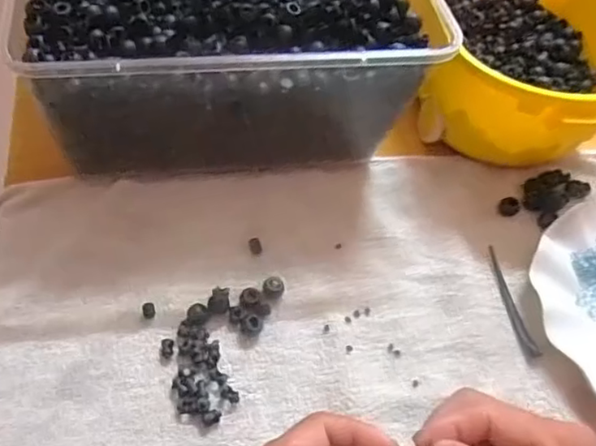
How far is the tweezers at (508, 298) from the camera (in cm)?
43.4
